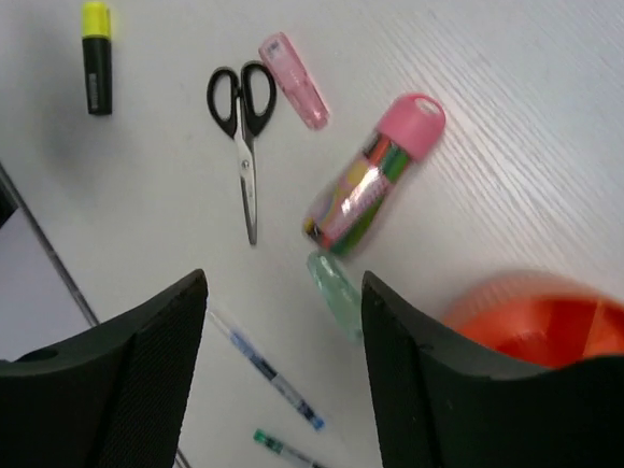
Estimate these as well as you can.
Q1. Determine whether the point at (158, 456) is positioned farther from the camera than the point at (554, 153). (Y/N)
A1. N

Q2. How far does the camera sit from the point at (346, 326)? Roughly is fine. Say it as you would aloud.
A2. Thirty-four centimetres

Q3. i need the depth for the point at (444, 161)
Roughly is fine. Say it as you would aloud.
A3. Thirty-two centimetres

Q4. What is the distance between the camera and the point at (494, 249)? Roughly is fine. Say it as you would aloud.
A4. Thirty-two centimetres

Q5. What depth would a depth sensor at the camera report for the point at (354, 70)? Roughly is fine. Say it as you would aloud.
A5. Thirty-four centimetres

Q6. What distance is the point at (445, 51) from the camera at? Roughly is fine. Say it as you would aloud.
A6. Thirty-two centimetres

